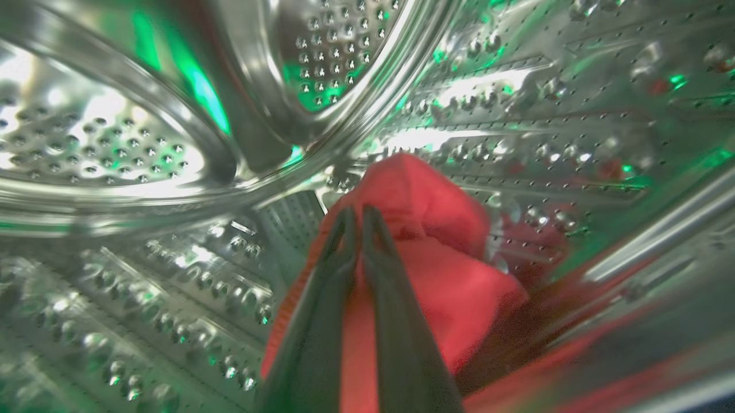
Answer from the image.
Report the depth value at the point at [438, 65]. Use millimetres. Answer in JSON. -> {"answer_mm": 304}
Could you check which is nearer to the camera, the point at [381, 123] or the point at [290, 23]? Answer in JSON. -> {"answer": "point at [290, 23]"}
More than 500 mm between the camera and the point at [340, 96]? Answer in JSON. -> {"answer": false}
